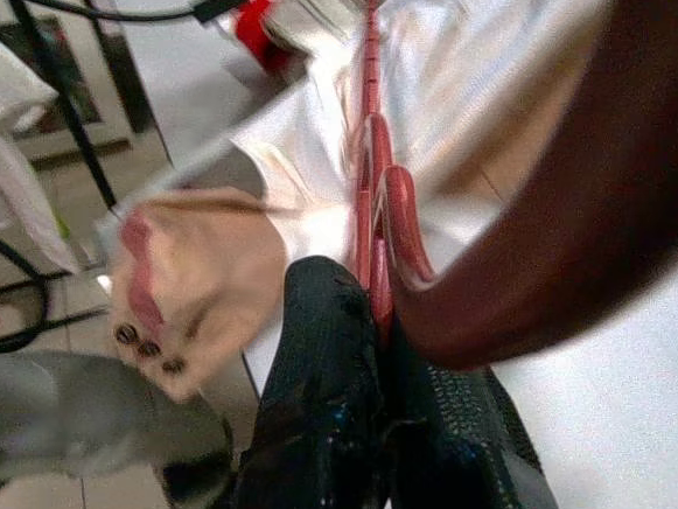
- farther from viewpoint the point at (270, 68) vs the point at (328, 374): The point at (270, 68).
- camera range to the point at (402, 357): 7.0 cm.
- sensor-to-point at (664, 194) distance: 4.0 cm.
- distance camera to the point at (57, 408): 32.6 cm.
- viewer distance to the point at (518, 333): 5.2 cm.
